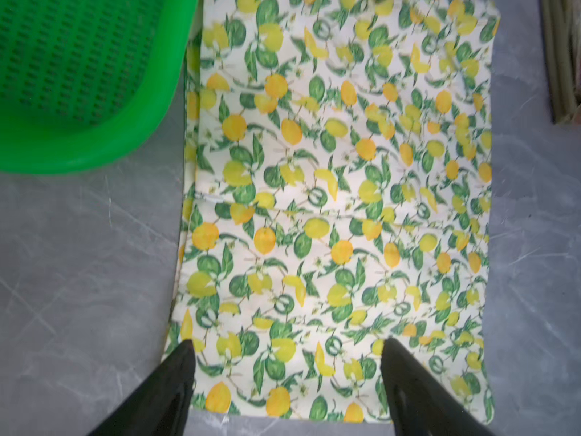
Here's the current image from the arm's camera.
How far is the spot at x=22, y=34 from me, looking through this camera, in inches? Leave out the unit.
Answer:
7.3
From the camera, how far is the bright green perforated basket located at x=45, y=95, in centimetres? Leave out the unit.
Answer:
18.9
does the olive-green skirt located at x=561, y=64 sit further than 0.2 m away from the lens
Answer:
Yes.
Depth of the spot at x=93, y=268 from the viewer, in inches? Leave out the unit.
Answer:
8.0
